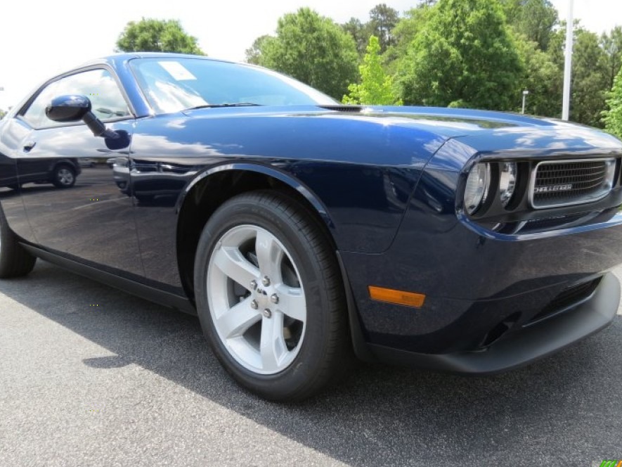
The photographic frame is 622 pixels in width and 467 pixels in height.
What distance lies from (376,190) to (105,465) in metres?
1.19

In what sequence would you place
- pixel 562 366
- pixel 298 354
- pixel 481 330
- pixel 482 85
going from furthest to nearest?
pixel 482 85 → pixel 562 366 → pixel 298 354 → pixel 481 330

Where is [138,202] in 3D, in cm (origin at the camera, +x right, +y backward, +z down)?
(-77, -232, -14)

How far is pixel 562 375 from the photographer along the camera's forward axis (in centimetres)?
216

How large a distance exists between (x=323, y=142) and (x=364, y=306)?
55 centimetres

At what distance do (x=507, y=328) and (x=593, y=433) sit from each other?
1.67 feet

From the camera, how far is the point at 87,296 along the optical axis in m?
3.55

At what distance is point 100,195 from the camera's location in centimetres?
253

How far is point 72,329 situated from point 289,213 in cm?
174

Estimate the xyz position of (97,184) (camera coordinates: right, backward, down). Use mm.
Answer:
(-1035, -2525, -237)

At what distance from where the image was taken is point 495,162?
153cm

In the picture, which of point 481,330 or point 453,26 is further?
point 453,26

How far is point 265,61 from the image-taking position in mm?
47304

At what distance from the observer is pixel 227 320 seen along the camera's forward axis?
2.10 metres

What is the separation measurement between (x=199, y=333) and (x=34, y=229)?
52.0 inches

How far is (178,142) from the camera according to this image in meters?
2.16

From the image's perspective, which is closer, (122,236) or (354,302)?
(354,302)

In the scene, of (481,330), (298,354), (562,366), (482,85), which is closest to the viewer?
(481,330)

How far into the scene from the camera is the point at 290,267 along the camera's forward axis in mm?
1967

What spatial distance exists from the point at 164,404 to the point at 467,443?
1.12m

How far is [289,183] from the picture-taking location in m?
1.78

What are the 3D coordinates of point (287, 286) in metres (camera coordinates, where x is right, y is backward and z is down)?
(-0.09, -1.92, 0.19)
